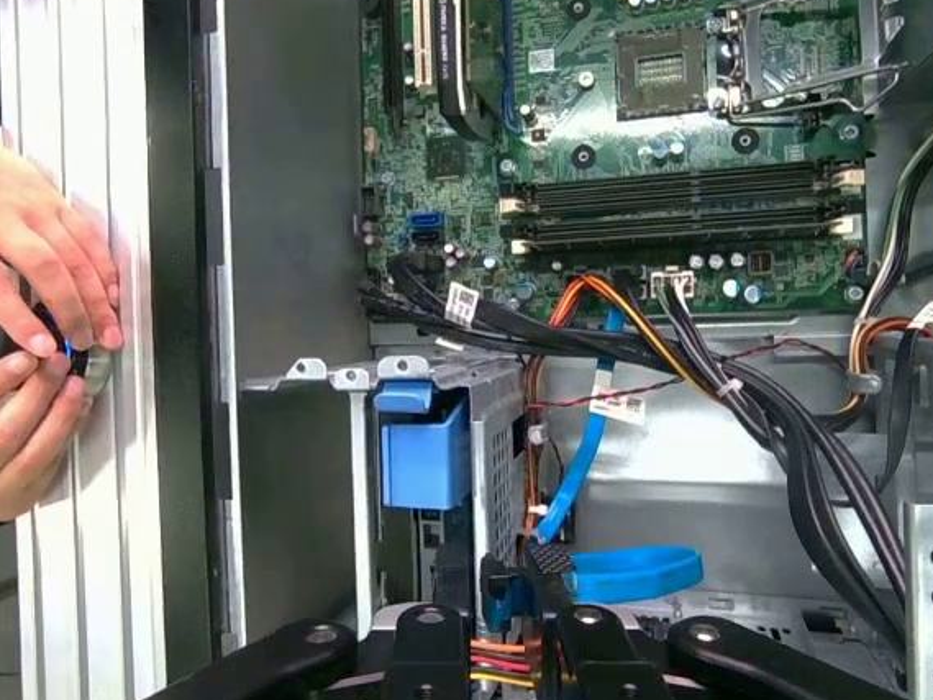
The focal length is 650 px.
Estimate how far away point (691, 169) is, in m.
0.309
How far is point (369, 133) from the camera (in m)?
0.354
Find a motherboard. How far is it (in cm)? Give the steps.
Location: (555, 66)
Endpoints: (364, 120), (864, 120)
Apparent size = 864 - 364 = 500 px
True size: about 24.4 cm
Distance = focal length * true size / apparent size = 650 * 24.4 / 500 = 31.7 cm
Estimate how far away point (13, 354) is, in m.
0.389
